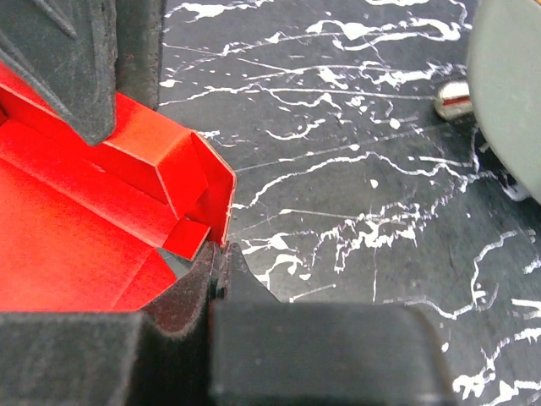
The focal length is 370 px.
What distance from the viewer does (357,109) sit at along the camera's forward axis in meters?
0.25

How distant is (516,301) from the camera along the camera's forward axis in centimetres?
22.8

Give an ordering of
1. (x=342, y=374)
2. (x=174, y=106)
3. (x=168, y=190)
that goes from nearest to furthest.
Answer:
1. (x=342, y=374)
2. (x=168, y=190)
3. (x=174, y=106)

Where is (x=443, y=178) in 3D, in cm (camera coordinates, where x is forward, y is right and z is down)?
(24.7, 11.2, -1.6)

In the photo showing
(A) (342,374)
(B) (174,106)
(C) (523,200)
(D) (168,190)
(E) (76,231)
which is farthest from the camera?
(C) (523,200)

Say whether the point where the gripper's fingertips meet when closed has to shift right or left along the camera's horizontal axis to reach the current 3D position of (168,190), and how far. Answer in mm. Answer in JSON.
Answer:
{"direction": "left", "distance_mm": 19}

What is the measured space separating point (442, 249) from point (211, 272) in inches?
6.83

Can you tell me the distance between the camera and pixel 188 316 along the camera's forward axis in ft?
0.24

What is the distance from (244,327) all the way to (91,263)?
17.1cm

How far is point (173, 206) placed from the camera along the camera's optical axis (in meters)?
0.14

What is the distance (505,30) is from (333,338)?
8.30 inches

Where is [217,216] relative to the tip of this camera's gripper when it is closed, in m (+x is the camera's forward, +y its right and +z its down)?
(0.023, -0.005, -0.013)

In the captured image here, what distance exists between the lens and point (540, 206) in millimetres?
254

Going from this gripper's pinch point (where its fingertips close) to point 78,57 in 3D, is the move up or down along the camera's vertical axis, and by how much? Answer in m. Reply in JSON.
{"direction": "up", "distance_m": 0.066}

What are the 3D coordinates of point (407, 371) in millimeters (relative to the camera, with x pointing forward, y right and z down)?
(31, 11, 14)

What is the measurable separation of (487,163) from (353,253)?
0.388 ft

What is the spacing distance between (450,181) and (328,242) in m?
0.10

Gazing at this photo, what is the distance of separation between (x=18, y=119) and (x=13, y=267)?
8.2cm

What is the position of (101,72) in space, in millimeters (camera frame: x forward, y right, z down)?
(115, -55, -43)

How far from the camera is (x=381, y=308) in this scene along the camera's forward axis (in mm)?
35

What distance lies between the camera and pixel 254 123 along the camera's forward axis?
0.23 meters

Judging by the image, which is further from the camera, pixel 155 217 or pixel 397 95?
pixel 397 95

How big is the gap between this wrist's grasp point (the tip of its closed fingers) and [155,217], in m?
0.06

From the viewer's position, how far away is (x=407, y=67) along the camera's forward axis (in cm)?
27.3

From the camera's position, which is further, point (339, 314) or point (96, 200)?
point (96, 200)

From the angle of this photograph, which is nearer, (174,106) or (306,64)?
(174,106)

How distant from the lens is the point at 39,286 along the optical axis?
0.17m
